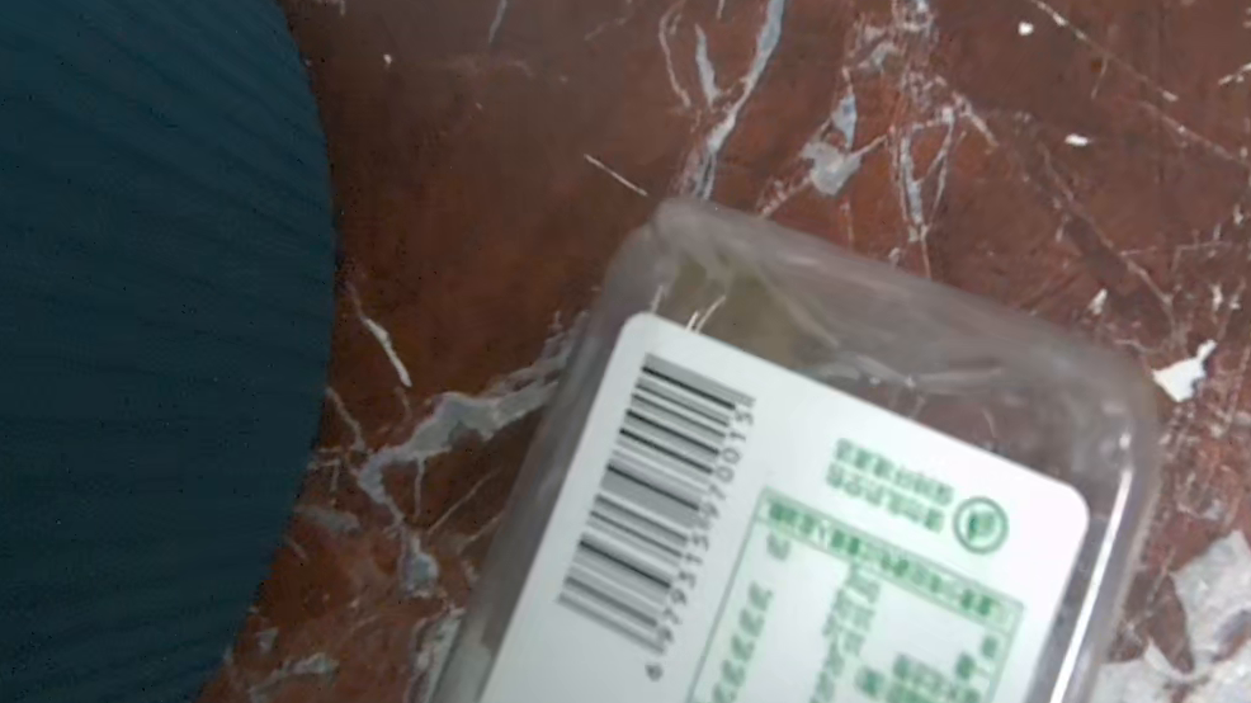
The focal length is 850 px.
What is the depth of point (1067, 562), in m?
0.09
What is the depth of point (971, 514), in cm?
8.8
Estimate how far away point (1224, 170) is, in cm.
12.6
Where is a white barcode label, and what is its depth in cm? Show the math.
Position in the image: (623, 585)
Edge pixels: (598, 484), (709, 524)
Apparent span = sqrt((709 - 598)^2 + (524 - 484)^2) = 118 px
Actual span: about 1.3 cm
Distance from the camera = focal length * actual span / apparent span = 850 * 1.3 / 118 = 9.4 cm
